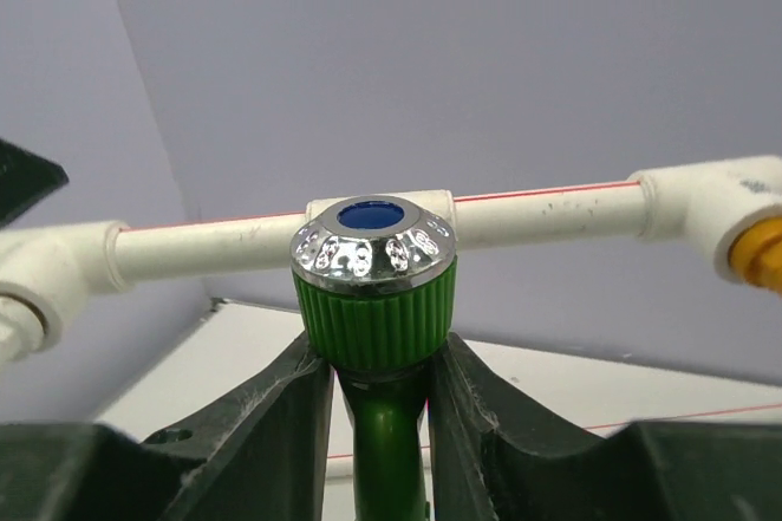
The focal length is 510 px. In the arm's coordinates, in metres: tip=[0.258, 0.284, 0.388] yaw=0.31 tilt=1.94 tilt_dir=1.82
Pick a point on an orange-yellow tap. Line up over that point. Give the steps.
Orange-yellow tap: pixel (781, 262)
Going straight down, the gripper lands at: (381, 343)
Error right in the picture ≈ 0.143 m
Error up in the picture ≈ 0.039 m
Picture right, in the arm's axes = (cos(yaw), sin(yaw)) = (cos(0.31), sin(0.31)) = (0.952, 0.305)
Picture up, in the arm's axes = (-sin(yaw), cos(yaw)) = (-0.305, 0.952)
Move = error right · picture right + error up · picture up = 0.143 · (0.952, 0.305) + 0.039 · (-0.305, 0.952) = (0.124, 0.081) m
New position = tip + move = (0.258, 0.284) + (0.124, 0.081) = (0.382, 0.365) m
Distance to move = √(0.124² + 0.081²) = 0.148 m
Lined up before the move (within 0.02 m)? 0.148 ≥ 0.02, so no
